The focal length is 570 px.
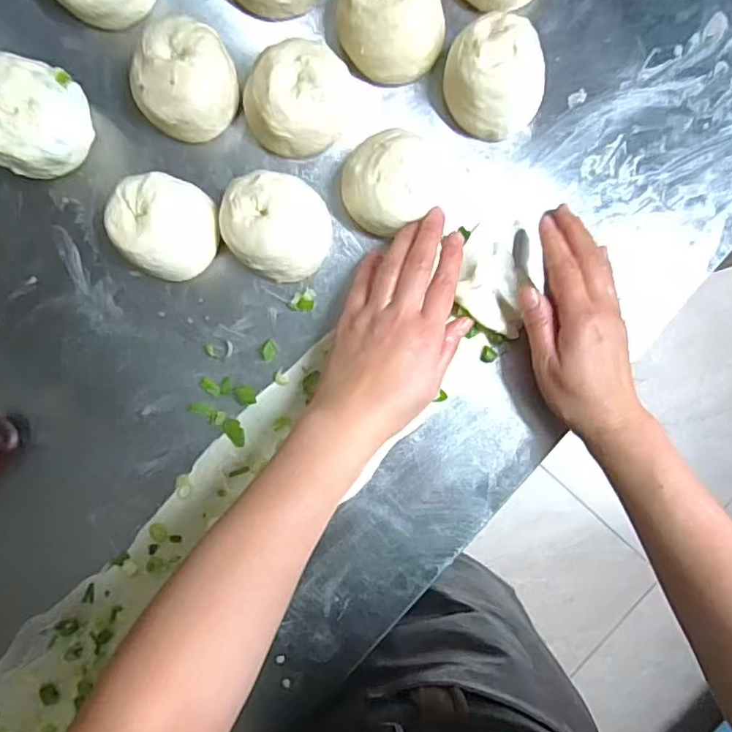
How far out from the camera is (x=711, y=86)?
1.519 ft

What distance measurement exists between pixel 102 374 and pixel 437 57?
1.123ft

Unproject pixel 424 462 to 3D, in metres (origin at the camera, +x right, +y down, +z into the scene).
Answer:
(0.046, 0.078, 0.443)

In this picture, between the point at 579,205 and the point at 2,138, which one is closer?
the point at 2,138

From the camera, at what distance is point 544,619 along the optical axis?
4.326ft

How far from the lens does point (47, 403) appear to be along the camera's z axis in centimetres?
44.4

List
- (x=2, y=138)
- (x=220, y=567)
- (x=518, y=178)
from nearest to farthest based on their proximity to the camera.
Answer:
(x=220, y=567) < (x=2, y=138) < (x=518, y=178)

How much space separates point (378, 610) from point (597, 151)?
0.40 m

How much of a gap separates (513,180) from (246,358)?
0.25m

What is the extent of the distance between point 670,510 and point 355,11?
39.7 centimetres

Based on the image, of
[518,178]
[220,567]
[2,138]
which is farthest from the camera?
[518,178]

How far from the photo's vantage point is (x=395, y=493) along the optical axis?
0.44 metres

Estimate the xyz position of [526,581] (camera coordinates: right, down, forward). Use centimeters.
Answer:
(38.9, 52.7, 132.4)

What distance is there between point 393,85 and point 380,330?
0.19 meters

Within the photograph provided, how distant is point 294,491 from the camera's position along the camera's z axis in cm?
33.5

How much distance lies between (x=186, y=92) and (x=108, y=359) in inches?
7.73

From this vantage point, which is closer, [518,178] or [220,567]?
[220,567]

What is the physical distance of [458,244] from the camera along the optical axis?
0.41 metres

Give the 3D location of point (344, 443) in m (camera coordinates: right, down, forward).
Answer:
(-0.013, 0.051, 0.358)

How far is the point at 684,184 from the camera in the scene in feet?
1.50

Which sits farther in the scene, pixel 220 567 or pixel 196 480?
pixel 196 480

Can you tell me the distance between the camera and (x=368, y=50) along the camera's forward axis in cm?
42.8

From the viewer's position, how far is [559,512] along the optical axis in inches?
49.43
